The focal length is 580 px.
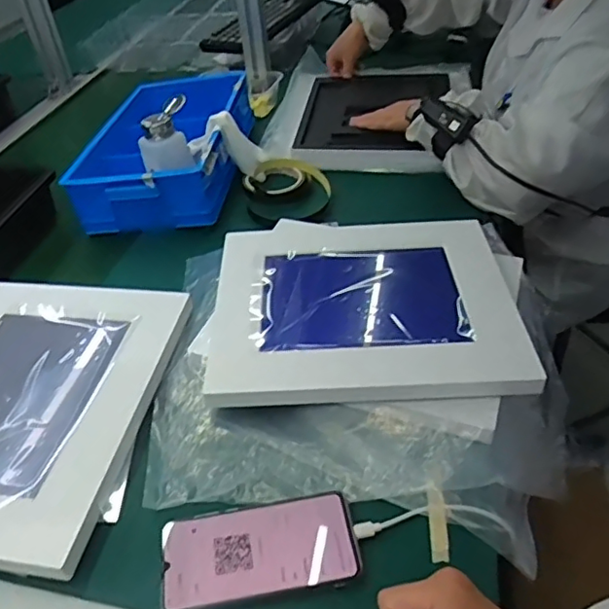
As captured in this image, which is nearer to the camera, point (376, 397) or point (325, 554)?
point (325, 554)

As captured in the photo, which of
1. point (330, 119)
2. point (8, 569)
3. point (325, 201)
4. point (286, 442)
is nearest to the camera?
point (8, 569)

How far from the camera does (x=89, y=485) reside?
0.466 m

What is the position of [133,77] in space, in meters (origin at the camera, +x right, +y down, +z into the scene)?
(-0.362, -0.481, 1.215)

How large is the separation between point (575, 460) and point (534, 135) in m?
0.576

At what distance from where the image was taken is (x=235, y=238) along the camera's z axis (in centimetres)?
68.5

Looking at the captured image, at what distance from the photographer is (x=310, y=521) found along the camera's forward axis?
45.8 cm

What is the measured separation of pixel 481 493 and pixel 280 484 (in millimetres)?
162

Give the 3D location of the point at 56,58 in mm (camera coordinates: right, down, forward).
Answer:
(-494, -490, 1141)

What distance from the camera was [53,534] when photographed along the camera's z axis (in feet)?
1.444

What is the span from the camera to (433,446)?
0.494m

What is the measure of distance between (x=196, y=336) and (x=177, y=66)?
82.6cm

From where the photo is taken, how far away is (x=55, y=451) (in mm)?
495

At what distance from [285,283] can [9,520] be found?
1.074 ft

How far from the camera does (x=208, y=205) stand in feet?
2.489

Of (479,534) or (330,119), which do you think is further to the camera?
(330,119)

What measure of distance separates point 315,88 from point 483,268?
547 millimetres

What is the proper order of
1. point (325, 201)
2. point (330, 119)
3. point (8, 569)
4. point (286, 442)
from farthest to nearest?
point (330, 119)
point (325, 201)
point (286, 442)
point (8, 569)

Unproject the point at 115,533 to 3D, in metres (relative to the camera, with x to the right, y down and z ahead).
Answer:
(-0.146, 0.177, 0.450)

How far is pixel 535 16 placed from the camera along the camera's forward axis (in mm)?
805

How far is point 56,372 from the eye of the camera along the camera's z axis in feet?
1.847

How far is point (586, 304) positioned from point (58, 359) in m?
0.813

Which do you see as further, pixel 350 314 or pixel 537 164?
pixel 537 164
